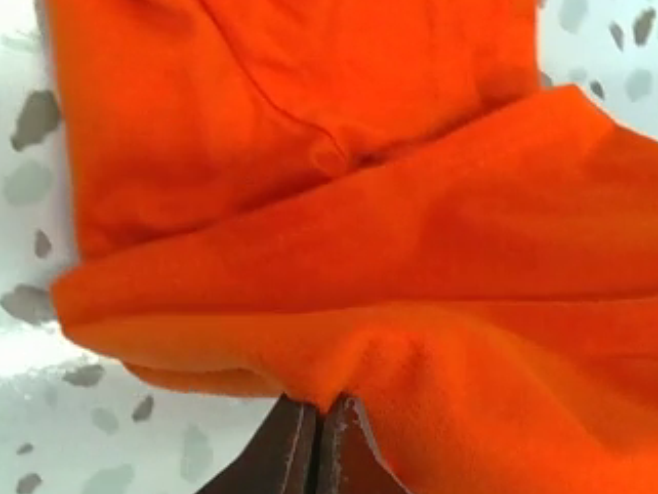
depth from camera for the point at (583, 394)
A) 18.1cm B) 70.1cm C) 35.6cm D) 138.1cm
A
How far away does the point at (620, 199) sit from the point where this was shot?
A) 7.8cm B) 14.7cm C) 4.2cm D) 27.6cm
D
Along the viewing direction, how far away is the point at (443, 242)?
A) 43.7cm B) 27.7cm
B
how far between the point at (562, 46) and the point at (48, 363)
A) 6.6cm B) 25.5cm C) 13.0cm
B
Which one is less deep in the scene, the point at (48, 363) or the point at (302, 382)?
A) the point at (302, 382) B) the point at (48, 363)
A
